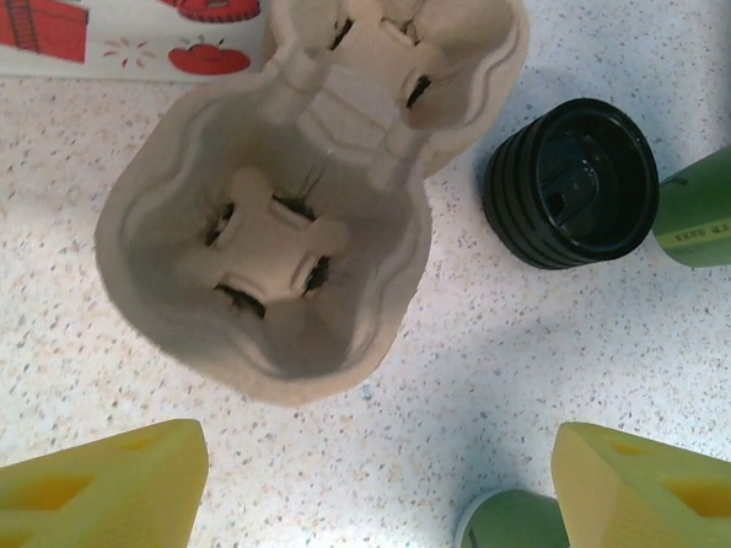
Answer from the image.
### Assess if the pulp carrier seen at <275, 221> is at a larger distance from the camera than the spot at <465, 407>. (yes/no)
No

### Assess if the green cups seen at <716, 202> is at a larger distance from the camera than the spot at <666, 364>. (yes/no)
No

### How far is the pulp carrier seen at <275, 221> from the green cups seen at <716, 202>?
24.7 centimeters

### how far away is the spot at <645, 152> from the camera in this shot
26.8 centimeters

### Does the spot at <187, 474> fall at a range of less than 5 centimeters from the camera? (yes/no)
No

